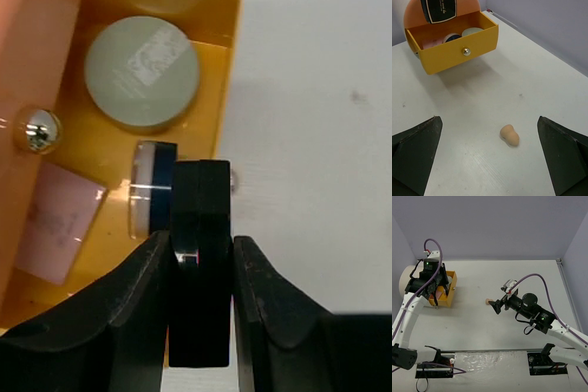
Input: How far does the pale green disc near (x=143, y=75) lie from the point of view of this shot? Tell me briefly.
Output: Looks like 31 centimeters.
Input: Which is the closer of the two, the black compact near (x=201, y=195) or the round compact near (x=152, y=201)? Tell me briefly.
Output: Going with the black compact.
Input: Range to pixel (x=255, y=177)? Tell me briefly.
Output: That's 43 centimeters.
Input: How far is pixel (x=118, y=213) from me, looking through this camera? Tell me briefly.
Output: Roughly 33 centimeters from the viewpoint.
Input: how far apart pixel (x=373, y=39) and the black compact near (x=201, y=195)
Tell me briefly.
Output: About 38 centimeters, straight-line.
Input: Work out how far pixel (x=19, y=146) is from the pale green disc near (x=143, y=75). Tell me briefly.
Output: Around 11 centimeters.
